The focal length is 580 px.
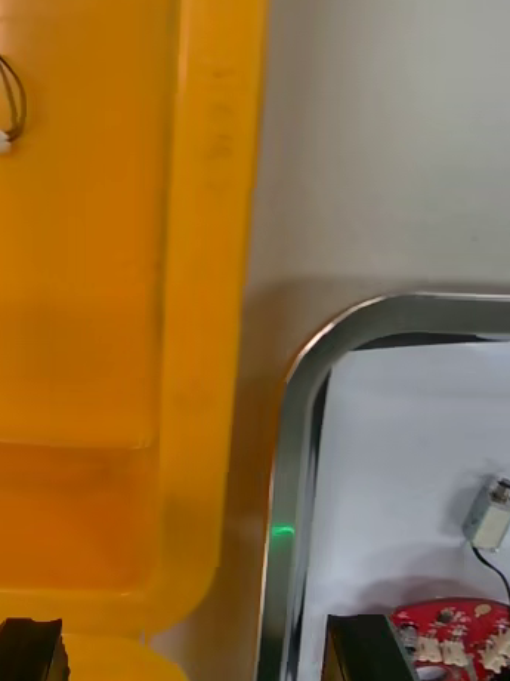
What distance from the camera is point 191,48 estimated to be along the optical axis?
10.6 cm

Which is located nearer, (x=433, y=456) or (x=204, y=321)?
(x=204, y=321)

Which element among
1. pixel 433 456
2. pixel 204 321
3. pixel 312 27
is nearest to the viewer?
pixel 204 321

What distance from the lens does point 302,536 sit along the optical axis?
20.6 cm

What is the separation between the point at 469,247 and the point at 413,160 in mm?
35

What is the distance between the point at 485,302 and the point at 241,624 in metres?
0.168

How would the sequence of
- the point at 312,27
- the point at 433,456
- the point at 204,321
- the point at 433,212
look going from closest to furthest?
the point at 204,321, the point at 312,27, the point at 433,212, the point at 433,456

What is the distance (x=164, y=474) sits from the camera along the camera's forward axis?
137mm

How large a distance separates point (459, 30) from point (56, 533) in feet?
0.615

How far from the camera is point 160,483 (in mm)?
138

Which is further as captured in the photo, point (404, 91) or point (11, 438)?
point (11, 438)

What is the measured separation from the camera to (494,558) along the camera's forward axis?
0.792 feet

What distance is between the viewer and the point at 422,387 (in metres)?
0.209

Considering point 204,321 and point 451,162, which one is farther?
point 451,162

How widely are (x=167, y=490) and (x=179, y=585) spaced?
0.030 meters

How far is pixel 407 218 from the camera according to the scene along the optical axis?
0.191 metres

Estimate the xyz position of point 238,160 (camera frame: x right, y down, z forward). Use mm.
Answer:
(-3, -35, 114)

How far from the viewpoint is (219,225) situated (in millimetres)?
118

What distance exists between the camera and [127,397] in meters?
0.202

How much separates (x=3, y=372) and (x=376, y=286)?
130 mm

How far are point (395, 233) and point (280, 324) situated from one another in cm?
4.7

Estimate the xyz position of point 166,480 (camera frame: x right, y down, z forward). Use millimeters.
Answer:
(-21, 34, 138)

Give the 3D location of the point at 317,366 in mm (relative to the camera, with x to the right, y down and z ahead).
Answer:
(18, 8, 173)
